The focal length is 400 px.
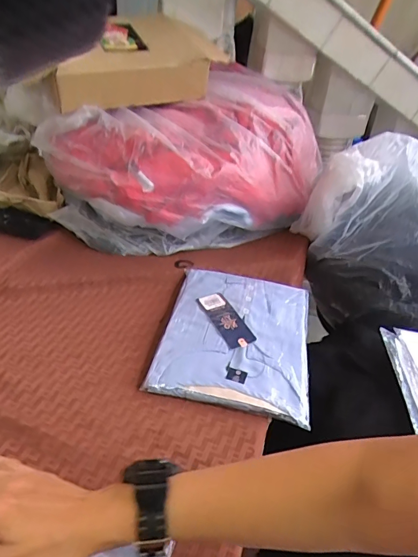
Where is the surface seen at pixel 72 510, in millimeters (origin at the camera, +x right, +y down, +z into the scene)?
(-106, 180, 313)

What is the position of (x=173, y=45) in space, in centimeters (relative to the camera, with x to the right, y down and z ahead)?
(-6.7, -43.6, 75.5)

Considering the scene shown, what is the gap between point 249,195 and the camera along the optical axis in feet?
2.383

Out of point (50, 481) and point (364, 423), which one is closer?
point (50, 481)

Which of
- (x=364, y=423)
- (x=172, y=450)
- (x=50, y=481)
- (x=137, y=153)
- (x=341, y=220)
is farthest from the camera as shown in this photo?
(x=341, y=220)

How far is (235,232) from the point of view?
30.97 inches

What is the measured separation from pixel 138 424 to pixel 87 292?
0.264 m

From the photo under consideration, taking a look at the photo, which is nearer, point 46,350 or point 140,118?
point 46,350

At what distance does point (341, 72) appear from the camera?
3.136 ft

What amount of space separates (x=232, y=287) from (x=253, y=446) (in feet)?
0.887

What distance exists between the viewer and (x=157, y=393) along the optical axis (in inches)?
20.82

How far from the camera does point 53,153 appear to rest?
0.705m

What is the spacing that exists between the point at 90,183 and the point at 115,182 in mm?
47

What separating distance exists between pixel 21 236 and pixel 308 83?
0.865m

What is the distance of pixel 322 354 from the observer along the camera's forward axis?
640mm

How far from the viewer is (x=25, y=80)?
0.656 m

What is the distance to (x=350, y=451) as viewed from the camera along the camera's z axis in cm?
31.7

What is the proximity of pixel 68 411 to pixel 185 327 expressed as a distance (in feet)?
0.646

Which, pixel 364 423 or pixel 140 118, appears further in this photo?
pixel 140 118

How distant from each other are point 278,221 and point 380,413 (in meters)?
0.406

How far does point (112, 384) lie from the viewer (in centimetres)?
54.0

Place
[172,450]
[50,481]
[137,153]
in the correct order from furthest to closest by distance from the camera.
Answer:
[137,153] > [172,450] > [50,481]

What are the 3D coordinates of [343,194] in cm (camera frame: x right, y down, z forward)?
(24.4, -15.2, 72.8)
